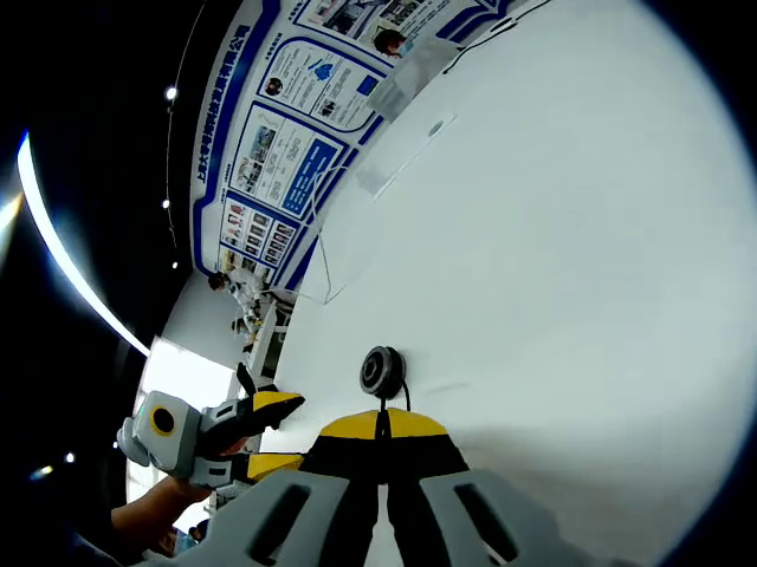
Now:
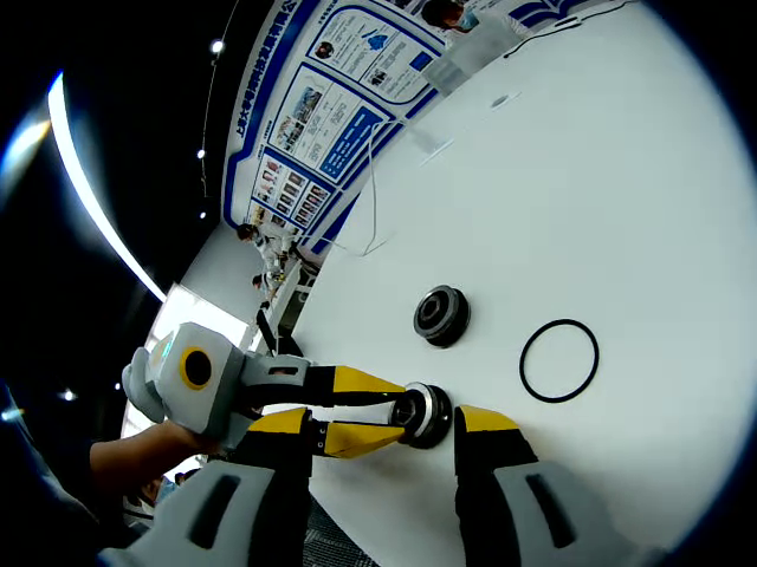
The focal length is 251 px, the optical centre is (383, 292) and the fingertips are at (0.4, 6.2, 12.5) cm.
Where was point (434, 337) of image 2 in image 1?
[375, 394]
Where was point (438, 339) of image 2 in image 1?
[379, 395]
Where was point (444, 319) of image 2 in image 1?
[381, 377]
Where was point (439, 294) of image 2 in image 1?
[375, 355]
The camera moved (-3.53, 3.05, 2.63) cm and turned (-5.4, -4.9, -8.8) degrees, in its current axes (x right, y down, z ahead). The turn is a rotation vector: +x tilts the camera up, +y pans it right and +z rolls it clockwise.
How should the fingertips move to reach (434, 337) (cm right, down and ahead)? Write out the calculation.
Same point in image 1: (375, 394)
Lens distortion: small
Corrected for the turn = (375, 394) rotated by (5.4, 4.9, 8.8) degrees = (383, 367)
Shift in x = 383 - 434 = -51 px
Pixels from centre = 383 - 383 = 0 px
Depth = (focal length * move right - pixels from centre * move ahead) / shift = (251 * (-3.53) - 0 * 2.63) / (-51) = (-886.03 - 0) / (-51) = -886.03 / (-51) = 17.4 cm
Right of the camera: about 3.7 cm
Down from the camera: about 3.2 cm
From the fingertips = (right, down, depth) - fingertips = (3.7, 3.2, 17.4) - (0.4, 6.2, 12.5) = (3.3, -3.0, 4.9) cm
Between the fingers? no
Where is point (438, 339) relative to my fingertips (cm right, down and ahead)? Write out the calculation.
Same point in image 1: (379, 395)
Lens distortion: small
Corrected for the turn = (379, 395) rotated by (5.4, 4.9, 8.8) degrees = (387, 368)
Shift in x = 387 - 438 = -51 px
Pixels from centre = 387 - 383 = 4 px
Depth = (focal length * move right - pixels from centre * move ahead) / shift = (251 * (-3.53) - 4 * 2.63) / (-51) = (-886.03 - 10.52) / (-51) = -896.55 / (-51) = 17.6 cm
Right of the camera: about 4.0 cm
Down from the camera: about 3.4 cm
From the fingertips = (right, down, depth) - fingertips = (4.0, 3.4, 17.6) - (0.4, 6.2, 12.5) = (3.6, -2.8, 5.1) cm
Between the fingers? no
